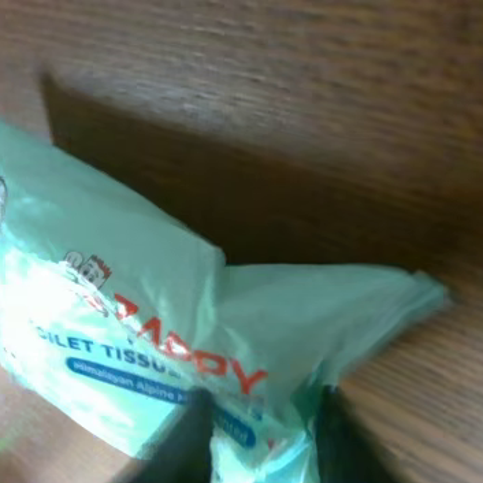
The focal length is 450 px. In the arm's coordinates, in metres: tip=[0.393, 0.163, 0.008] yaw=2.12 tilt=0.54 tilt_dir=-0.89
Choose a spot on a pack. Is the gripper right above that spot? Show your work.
Pack: at (262, 438)
Spot straight below the gripper: (263, 407)
Offset right in the image ≈ 0.004 m
Offset up in the image ≈ 0.003 m
Image right, in the arm's axes = (cos(yaw), sin(yaw)) = (cos(2.12), sin(2.12)) = (-0.522, 0.853)
Image up, in the arm's axes = (-sin(yaw), cos(yaw)) = (-0.853, -0.522)
Move = offset right · image right + offset up · image up = 0.004 · (-0.522, 0.853) + 0.003 · (-0.853, -0.522) = (-0.005, 0.002) m
Target = tip + move = (0.393, 0.163) + (-0.005, 0.002) = (0.388, 0.165) m
Distance to move = √((-0.005)² + 0.002²) = 0.005 m
Lined up (within 0.02 m)? 0.005 < 0.02, so yes
